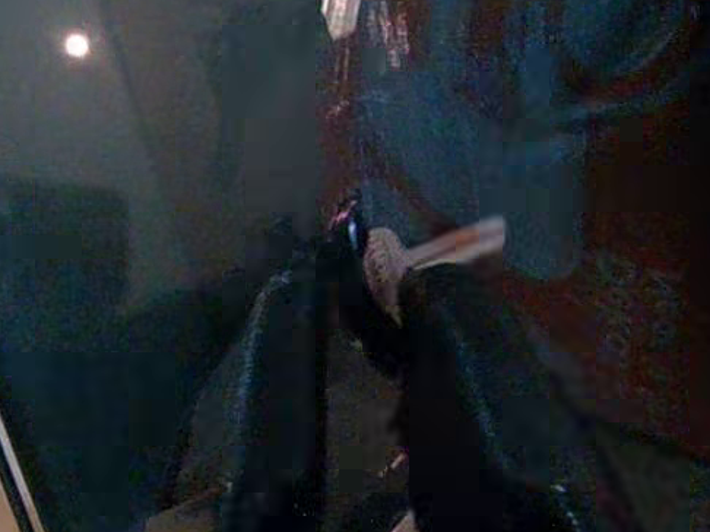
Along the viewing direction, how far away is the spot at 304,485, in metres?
0.064 m
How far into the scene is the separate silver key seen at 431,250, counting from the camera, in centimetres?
9.4 cm
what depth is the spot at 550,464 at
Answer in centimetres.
6.5 cm
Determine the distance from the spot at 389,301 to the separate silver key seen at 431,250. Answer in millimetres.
15 mm
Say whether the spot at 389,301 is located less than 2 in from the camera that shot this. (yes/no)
no
